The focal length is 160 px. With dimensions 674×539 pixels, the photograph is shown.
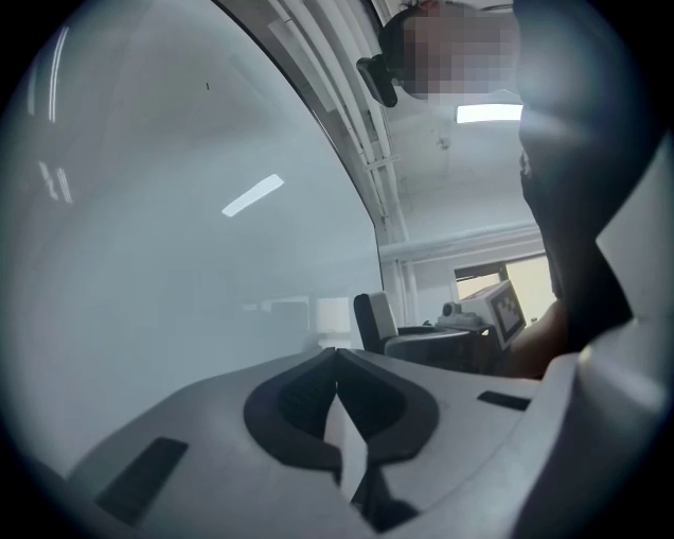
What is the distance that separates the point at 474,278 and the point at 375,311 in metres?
2.83

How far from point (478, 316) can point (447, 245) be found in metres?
2.12

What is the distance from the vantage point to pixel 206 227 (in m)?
0.08

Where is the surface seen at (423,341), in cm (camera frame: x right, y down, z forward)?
(8.0, 6.7, 13.1)

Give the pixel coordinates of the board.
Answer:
[187, 210]

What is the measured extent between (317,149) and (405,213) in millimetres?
2637

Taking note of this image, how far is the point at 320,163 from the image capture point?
29.5 cm

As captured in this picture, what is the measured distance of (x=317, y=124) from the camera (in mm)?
334

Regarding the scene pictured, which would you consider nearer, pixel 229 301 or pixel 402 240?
pixel 229 301

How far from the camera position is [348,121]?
1.19m

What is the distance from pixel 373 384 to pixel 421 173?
10.268ft

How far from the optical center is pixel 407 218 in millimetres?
2499

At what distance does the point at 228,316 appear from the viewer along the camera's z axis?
0.09m

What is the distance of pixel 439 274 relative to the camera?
225.2 cm

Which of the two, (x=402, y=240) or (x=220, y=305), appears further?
(x=402, y=240)

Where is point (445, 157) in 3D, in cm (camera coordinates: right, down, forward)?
(168.0, -173.3, 189.0)

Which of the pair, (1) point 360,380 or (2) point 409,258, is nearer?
(1) point 360,380

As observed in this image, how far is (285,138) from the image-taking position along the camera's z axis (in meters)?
0.18
